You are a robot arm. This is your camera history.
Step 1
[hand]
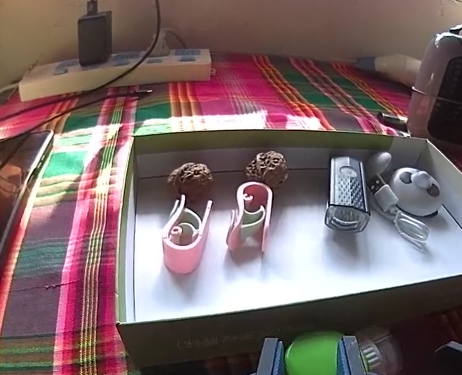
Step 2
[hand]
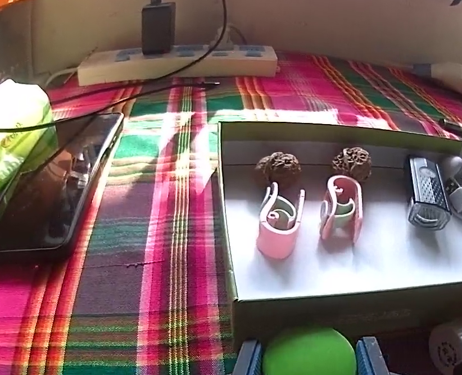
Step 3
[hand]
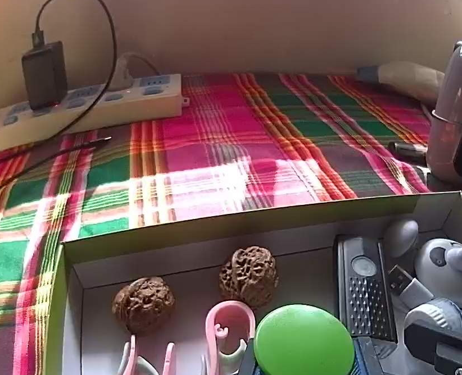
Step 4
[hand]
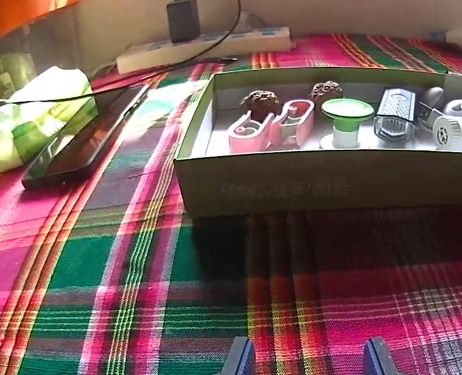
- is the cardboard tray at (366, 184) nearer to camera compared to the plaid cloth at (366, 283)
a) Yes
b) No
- b) No
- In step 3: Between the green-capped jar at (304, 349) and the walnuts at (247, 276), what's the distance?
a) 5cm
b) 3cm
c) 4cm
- a) 5cm
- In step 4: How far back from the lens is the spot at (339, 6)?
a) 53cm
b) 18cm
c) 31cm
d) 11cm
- a) 53cm
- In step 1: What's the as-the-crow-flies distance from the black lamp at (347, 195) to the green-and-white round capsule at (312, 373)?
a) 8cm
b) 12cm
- b) 12cm
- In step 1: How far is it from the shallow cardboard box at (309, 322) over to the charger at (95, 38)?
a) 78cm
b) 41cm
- b) 41cm
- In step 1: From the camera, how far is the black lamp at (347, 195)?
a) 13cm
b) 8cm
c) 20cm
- c) 20cm
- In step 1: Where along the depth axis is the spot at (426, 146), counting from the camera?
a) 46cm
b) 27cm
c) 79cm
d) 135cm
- b) 27cm
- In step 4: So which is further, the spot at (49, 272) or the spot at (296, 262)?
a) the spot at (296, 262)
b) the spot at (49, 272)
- b) the spot at (49, 272)
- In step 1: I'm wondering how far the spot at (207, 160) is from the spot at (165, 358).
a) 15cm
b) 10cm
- a) 15cm
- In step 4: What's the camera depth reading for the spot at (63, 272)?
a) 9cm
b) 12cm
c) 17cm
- c) 17cm
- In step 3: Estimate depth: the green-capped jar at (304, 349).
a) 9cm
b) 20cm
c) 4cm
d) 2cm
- a) 9cm
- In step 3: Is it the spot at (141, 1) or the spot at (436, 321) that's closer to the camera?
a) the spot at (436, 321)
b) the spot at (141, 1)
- a) the spot at (436, 321)
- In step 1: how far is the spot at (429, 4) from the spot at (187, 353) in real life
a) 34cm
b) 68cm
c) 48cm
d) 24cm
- b) 68cm
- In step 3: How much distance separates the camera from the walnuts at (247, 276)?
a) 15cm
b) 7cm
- a) 15cm
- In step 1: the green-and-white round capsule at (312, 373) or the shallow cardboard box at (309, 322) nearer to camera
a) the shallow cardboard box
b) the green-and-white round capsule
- b) the green-and-white round capsule
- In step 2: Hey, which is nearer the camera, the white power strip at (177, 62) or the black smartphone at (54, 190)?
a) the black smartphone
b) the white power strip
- a) the black smartphone
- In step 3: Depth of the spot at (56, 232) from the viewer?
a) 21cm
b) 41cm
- a) 21cm
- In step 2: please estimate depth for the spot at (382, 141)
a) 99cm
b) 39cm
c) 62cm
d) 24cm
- d) 24cm
